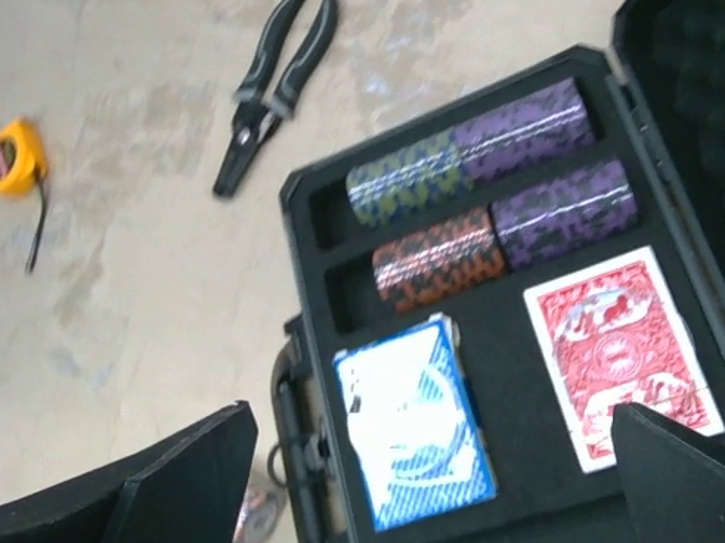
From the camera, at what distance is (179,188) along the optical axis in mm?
514

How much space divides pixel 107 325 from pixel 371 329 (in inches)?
10.12

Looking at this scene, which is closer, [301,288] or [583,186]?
[583,186]

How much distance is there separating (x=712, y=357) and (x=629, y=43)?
0.541 feet

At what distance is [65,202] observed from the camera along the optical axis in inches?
22.32

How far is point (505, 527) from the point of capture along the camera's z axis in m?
0.319

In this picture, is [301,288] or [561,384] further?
[301,288]

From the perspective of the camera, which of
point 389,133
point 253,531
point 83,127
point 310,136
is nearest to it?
point 389,133

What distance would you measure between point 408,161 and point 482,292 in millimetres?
83

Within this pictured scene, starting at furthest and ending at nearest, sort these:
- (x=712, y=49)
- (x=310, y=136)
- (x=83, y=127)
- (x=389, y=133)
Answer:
(x=83, y=127) → (x=310, y=136) → (x=389, y=133) → (x=712, y=49)

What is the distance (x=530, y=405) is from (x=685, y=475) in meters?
0.213

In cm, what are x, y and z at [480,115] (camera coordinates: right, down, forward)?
(6.5, -8.5, 34.3)

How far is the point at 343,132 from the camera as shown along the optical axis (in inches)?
18.02

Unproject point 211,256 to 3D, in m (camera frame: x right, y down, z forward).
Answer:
(-0.108, -0.012, 0.485)

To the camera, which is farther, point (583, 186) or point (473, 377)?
point (473, 377)

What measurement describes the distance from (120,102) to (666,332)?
0.478 meters

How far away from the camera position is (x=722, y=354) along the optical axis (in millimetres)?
270

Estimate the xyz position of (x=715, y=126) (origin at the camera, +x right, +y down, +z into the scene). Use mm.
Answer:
(169, -70, 286)

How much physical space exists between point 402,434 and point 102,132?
396 millimetres

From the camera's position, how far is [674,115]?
30.3cm

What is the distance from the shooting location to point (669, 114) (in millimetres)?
304

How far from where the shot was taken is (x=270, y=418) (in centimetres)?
43.3

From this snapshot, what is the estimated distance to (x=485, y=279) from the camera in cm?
32.8
